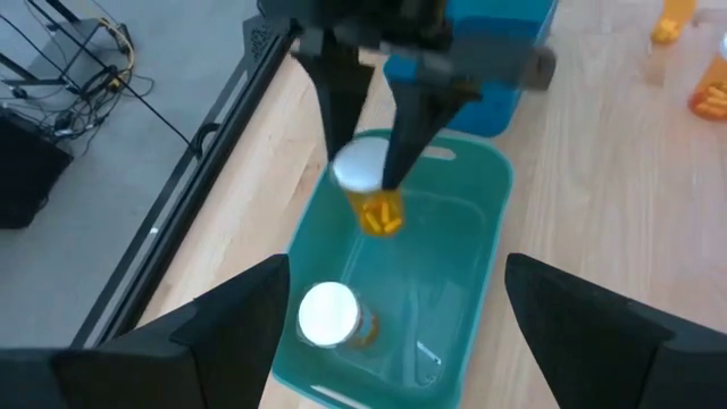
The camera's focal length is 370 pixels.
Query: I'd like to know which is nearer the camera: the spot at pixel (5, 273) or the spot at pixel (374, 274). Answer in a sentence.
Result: Checking the spot at pixel (5, 273) against the spot at pixel (374, 274), the one with less depth is the spot at pixel (374, 274).
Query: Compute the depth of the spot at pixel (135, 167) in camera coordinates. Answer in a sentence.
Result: The depth of the spot at pixel (135, 167) is 186.4 centimetres.
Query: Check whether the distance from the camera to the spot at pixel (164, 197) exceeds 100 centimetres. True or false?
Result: True
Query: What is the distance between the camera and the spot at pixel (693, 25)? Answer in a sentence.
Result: The distance between the lens and the spot at pixel (693, 25) is 35.5 centimetres.
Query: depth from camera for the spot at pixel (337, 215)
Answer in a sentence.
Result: The picture puts the spot at pixel (337, 215) at a depth of 32.3 centimetres.
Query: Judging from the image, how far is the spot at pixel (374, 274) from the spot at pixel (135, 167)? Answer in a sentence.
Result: The segment joining the spot at pixel (374, 274) and the spot at pixel (135, 167) has a length of 195.6 centimetres.
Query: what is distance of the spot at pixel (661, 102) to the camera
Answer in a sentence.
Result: The estimated depth of the spot at pixel (661, 102) from the camera is 32.9 centimetres.
